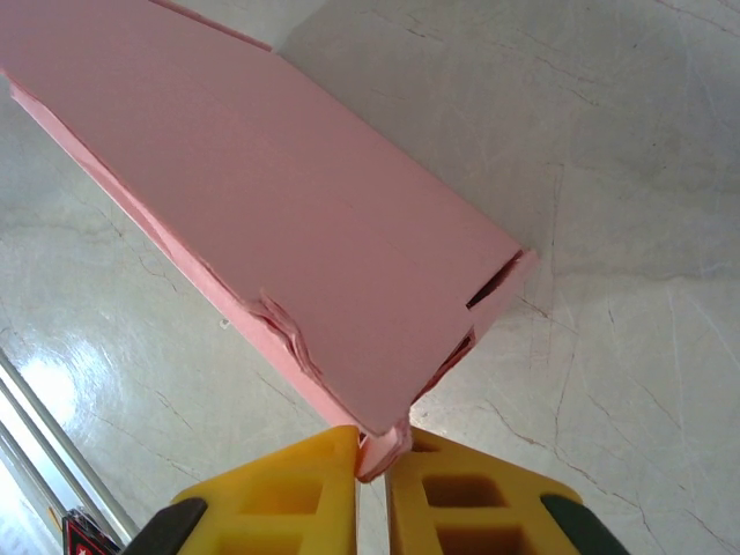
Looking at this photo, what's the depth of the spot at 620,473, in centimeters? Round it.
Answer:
Approximately 18 cm.
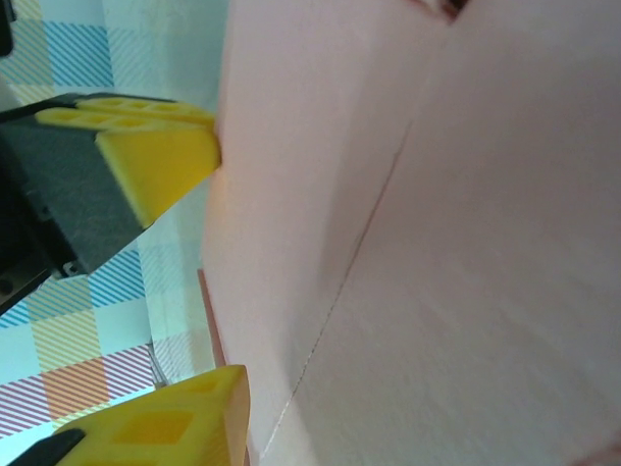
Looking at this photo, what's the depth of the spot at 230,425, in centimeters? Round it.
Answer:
Approximately 8 cm.
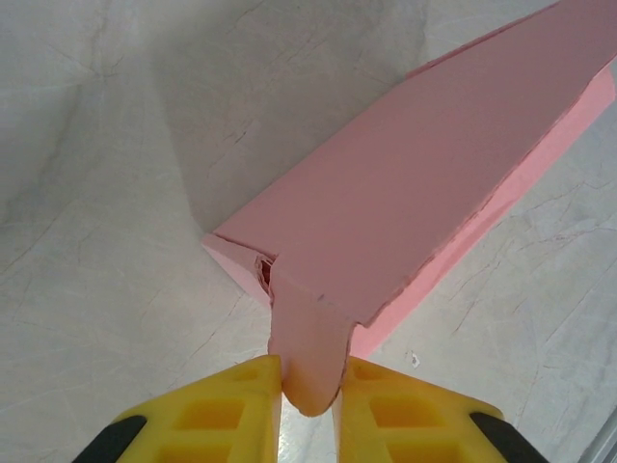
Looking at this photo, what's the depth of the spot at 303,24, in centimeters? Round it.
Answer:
Approximately 21 cm.
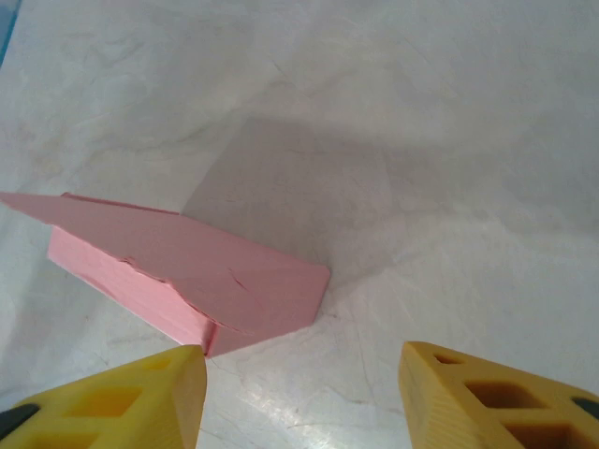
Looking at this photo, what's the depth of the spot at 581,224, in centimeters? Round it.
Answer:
Approximately 19 cm.
